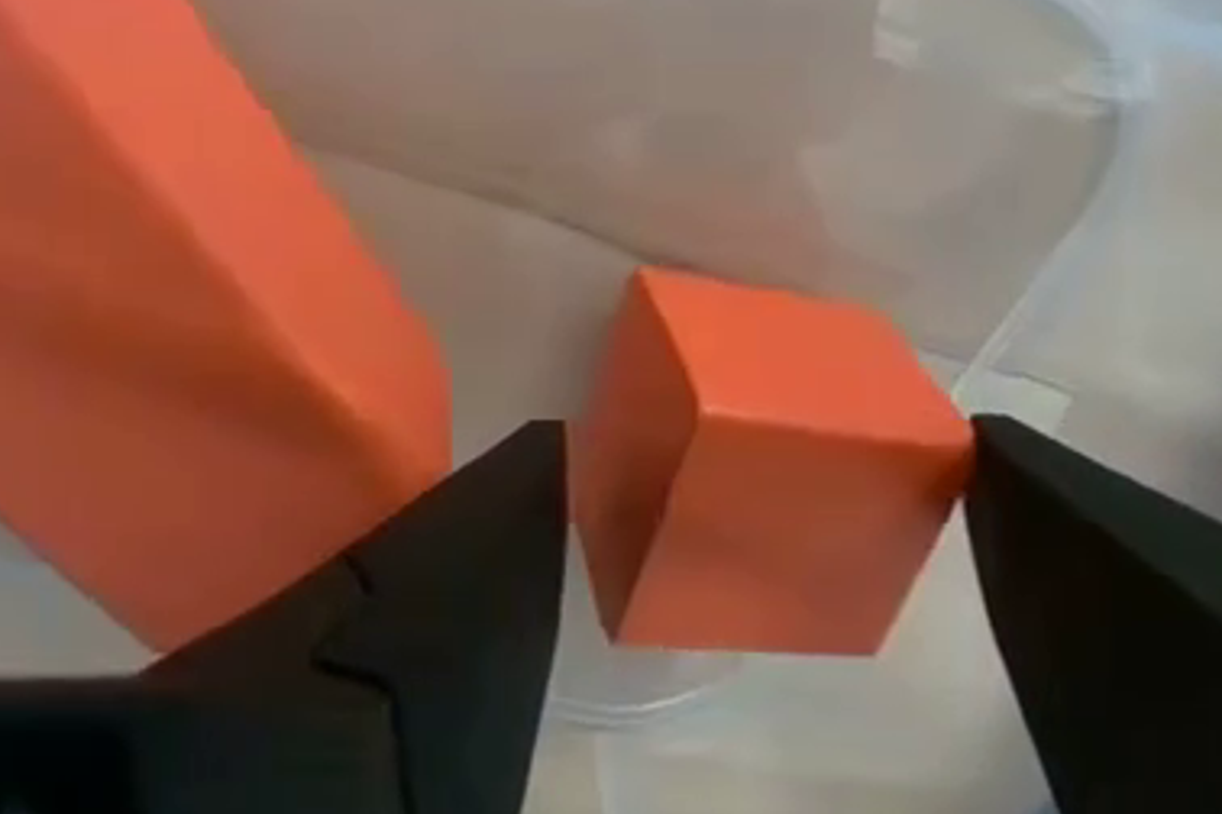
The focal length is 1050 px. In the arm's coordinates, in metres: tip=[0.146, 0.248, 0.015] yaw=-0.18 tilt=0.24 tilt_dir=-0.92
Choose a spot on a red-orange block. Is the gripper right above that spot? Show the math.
Red-orange block: pixel (771, 434)
Where the gripper would land: (783, 456)
Offset right in the image ~ -0.004 m
Offset up in the image ~ 0.009 m
Image right, in the arm's axes = (cos(yaw), sin(yaw)) = (cos(-0.18), sin(-0.18)) = (0.984, -0.179)
Image up, in the arm's axes = (-sin(yaw), cos(yaw)) = (0.179, 0.984)
Move = offset right * image right + offset up * image up = -0.004 * (0.984, -0.179) + 0.009 * (0.179, 0.984) = (-0.002, 0.010) m
New position = tip + move = (0.146, 0.248) + (-0.002, 0.010) = (0.144, 0.258) m
Distance to move = sqrt((-0.002)**2 + 0.010**2) = 0.010 m
Lined up (within 0.02 m)? 0.010 < 0.02, so yes
